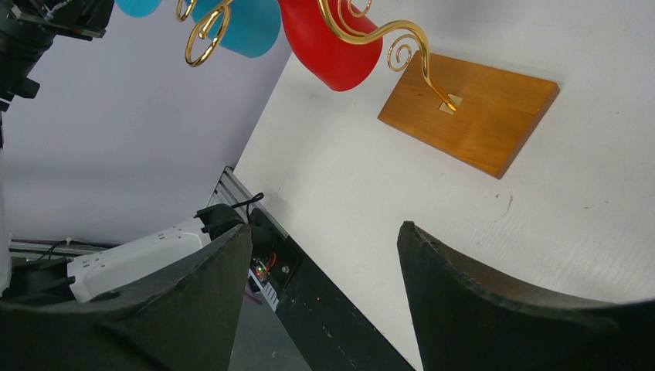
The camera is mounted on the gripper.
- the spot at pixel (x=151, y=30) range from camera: 65.3 centimeters
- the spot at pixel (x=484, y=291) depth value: 7.3 centimeters
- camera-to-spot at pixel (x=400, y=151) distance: 50.9 centimeters
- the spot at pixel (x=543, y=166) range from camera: 36.8 centimeters
